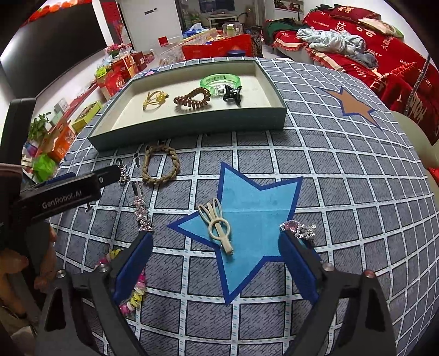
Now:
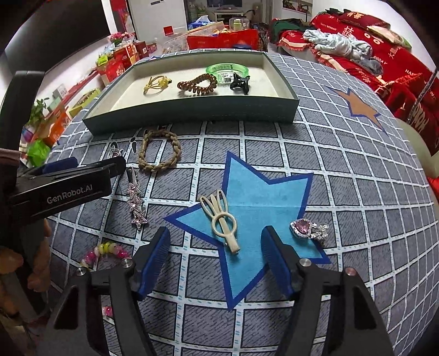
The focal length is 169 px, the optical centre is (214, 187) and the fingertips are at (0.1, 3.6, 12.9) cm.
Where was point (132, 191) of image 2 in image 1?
[137, 203]
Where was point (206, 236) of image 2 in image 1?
[204, 240]
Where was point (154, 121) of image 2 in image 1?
[154, 137]
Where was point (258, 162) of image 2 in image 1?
[249, 170]
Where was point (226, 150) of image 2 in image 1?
[220, 161]
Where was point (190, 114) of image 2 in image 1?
[187, 129]
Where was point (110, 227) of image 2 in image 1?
[119, 235]
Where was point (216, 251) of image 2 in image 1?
[214, 252]
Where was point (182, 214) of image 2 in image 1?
[183, 221]
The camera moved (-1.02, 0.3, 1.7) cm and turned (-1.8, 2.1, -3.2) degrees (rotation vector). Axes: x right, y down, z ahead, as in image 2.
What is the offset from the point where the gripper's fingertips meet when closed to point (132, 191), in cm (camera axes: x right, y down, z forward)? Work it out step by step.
In image 1: (137, 203)
Lens distortion: small
With the camera's turn undone = (137, 203) rotated by (1.8, -2.1, 3.2) degrees = (129, 193)
Disparity in x = 129 - 132 = -3 px, too small to triangulate
Estimated depth ~ 14.1 cm
Right of the camera ~ -7.5 cm
Down from the camera ~ 0.4 cm
Offset = (right, down, depth) - fingertips = (-7.5, 0.4, 14.1) - (0.1, 3.6, 12.9) = (-7.6, -3.2, 1.2) cm
Is that point where the fingertips would close? no
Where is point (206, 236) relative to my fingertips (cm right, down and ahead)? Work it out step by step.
In image 1: (204, 240)
Lens distortion: small
With the camera's turn undone = (204, 240) rotated by (1.8, -2.1, 3.2) degrees = (195, 234)
Disparity in x = 195 - 206 = -11 px
Pixels from centre = 195 - 214 = -19 px
Depth = (focal length * move right - pixels from centre * move ahead) / disparity = (169 * (-1.02) - (-19) * 1.7) / (-11) = (-172.38 - (-32.3)) / (-11) = -140.08 / (-11) = 12.7 cm
Right of the camera ~ -0.7 cm
Down from the camera ~ 3.8 cm
Offset = (right, down, depth) - fingertips = (-0.7, 3.8, 12.7) - (0.1, 3.6, 12.9) = (-0.8, 0.2, -0.2) cm
Is that point where the fingertips would close? yes
